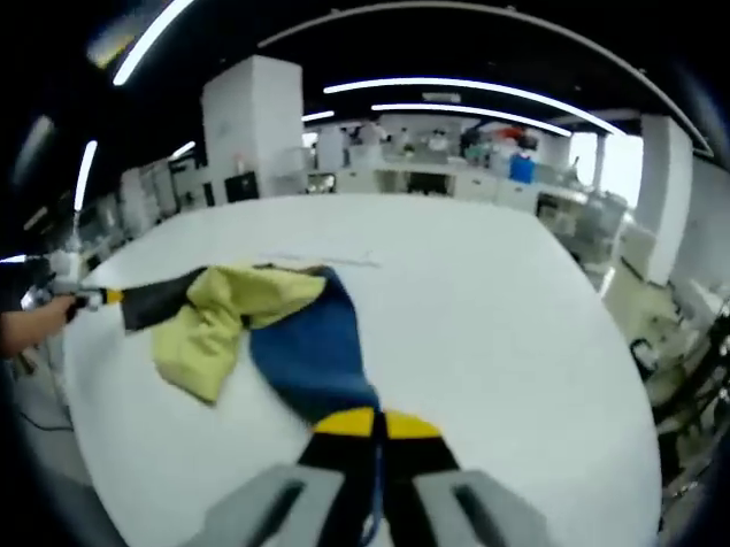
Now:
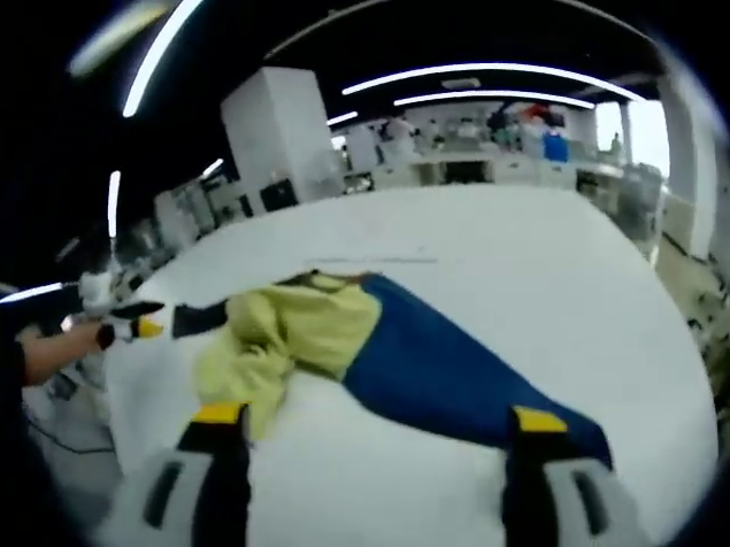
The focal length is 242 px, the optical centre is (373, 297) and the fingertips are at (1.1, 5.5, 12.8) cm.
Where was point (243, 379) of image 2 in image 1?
[196, 351]
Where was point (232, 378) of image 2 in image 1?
[187, 350]
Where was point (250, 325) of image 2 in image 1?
[207, 296]
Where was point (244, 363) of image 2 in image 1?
[199, 335]
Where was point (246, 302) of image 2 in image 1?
[206, 275]
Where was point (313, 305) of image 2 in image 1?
[263, 286]
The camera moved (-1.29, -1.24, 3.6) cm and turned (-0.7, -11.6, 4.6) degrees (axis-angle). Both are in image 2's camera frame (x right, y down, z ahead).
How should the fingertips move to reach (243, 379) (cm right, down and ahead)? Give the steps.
Same point in image 1: (196, 351)
Lens distortion: too large to triangulate
Estimated depth ≈ 22.1 cm
Right of the camera ≈ -13.9 cm
Down from the camera ≈ 8.8 cm
Offset = (right, down, depth) - fingertips = (-13.9, 8.8, 22.1) - (1.1, 5.5, 12.8) = (-15.0, 3.3, 9.3) cm
Would closing now pinch that exact spot? no
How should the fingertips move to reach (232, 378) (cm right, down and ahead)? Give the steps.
Same point in image 1: (187, 350)
Lens distortion: too large to triangulate
Estimated depth ≈ 22.5 cm
Right of the camera ≈ -15.6 cm
Down from the camera ≈ 9.0 cm
Offset = (right, down, depth) - fingertips = (-15.6, 9.0, 22.5) - (1.1, 5.5, 12.8) = (-16.7, 3.5, 9.7) cm
Would closing now pinch that exact spot? no
